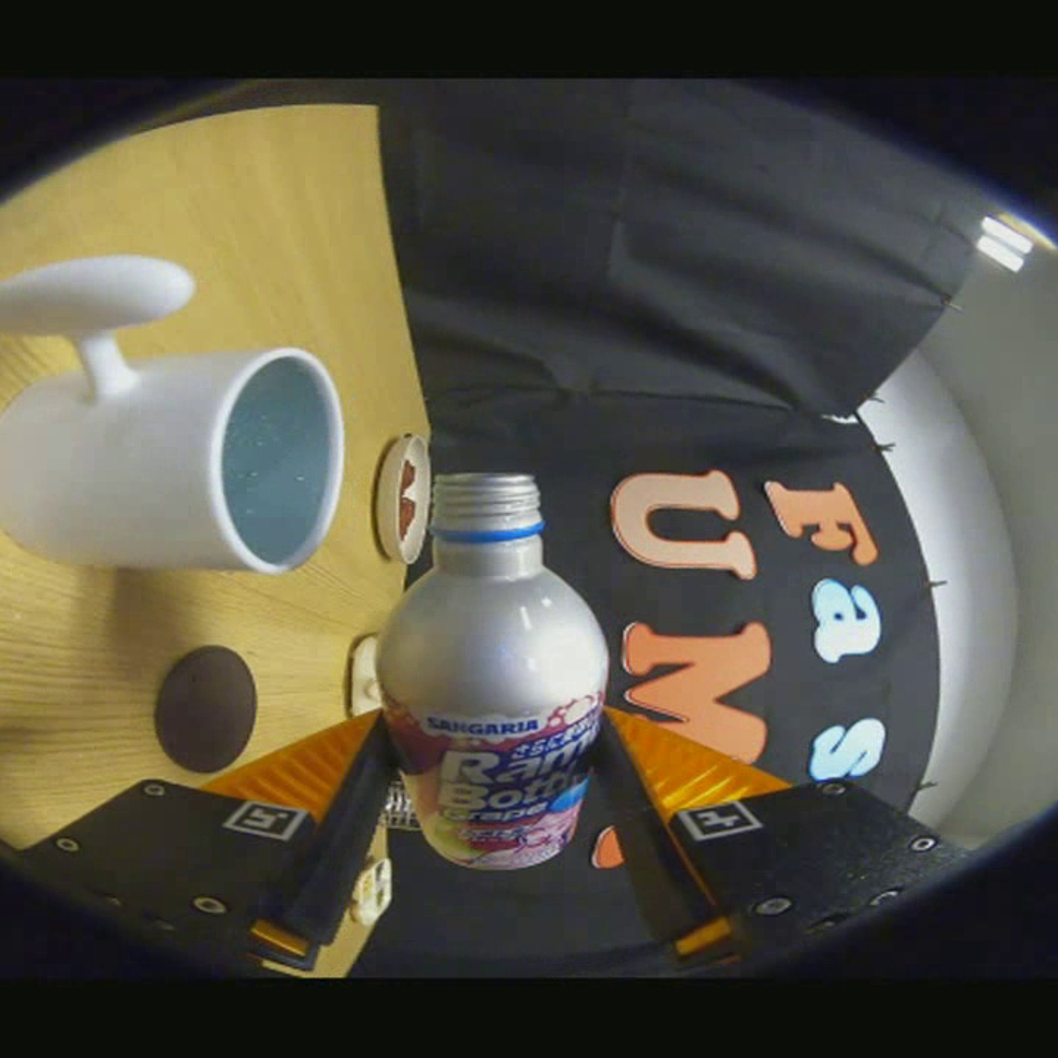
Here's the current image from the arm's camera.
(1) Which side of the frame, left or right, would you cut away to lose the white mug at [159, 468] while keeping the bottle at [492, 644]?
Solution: left
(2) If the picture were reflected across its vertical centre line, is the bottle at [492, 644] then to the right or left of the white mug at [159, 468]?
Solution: left
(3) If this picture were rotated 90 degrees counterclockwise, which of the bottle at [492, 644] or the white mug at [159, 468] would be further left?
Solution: the white mug
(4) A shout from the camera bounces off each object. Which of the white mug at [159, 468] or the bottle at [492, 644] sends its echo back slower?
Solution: the bottle
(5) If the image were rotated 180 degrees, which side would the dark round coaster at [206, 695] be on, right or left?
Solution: right
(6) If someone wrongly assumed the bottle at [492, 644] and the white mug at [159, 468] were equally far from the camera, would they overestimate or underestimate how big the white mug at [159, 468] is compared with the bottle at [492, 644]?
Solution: overestimate
